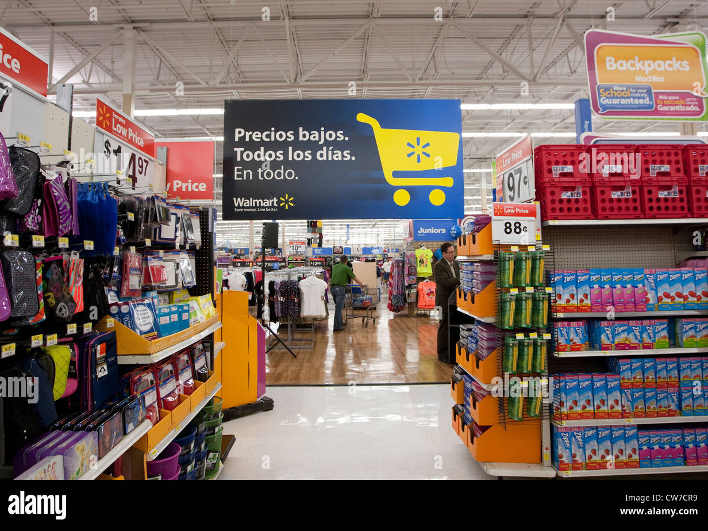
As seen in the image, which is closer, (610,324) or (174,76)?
(610,324)

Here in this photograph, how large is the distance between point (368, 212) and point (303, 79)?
7.47m

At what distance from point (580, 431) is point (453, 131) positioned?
233 centimetres

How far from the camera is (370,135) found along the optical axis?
2.37 meters

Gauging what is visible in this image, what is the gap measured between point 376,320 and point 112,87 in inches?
372

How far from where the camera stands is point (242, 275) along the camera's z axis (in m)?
9.66

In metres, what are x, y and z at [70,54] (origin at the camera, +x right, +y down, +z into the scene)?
(-7.33, -5.44, 9.35)

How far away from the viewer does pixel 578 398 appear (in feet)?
8.66

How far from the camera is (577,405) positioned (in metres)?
2.64

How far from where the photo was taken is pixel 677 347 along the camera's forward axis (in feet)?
8.78

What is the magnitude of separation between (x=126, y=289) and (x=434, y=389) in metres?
3.85

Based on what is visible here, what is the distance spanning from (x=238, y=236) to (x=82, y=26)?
2787cm

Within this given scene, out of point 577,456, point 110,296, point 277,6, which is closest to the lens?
point 110,296

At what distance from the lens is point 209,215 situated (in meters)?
3.12

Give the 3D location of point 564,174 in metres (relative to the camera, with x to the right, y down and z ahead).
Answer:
(1.56, -0.68, 2.70)

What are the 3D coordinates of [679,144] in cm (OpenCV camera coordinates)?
(263, -98, 294)

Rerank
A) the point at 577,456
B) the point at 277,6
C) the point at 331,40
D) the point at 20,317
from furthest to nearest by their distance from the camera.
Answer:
1. the point at 331,40
2. the point at 277,6
3. the point at 577,456
4. the point at 20,317

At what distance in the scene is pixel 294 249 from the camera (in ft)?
63.2

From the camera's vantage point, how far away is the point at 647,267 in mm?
3077

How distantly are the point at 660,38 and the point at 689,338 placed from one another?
6.99 feet

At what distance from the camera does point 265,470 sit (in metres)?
2.93

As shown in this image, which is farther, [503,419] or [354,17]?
[354,17]

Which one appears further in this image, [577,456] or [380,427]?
[380,427]
